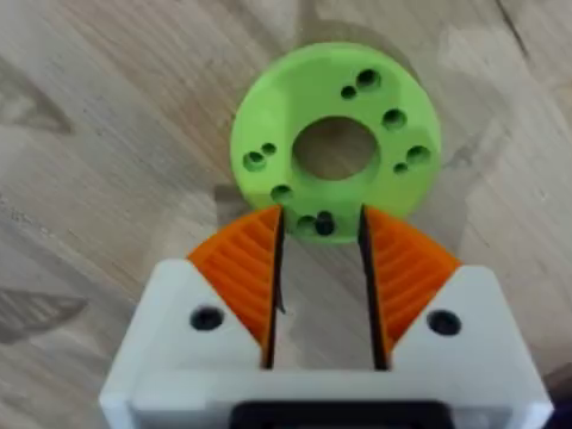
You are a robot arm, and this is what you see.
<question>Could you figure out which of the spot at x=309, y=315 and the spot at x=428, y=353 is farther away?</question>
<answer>the spot at x=309, y=315</answer>
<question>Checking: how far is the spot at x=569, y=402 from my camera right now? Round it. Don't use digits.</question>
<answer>twenty-seven centimetres</answer>
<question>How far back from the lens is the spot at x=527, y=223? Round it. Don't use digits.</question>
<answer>twenty-one centimetres</answer>
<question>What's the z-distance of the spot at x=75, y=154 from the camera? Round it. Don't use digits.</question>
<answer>twenty-one centimetres</answer>
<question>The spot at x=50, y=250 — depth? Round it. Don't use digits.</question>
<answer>twenty-four centimetres</answer>
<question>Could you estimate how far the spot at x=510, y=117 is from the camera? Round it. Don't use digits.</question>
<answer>nineteen centimetres</answer>
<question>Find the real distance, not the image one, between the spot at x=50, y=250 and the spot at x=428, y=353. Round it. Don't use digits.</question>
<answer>twenty centimetres</answer>
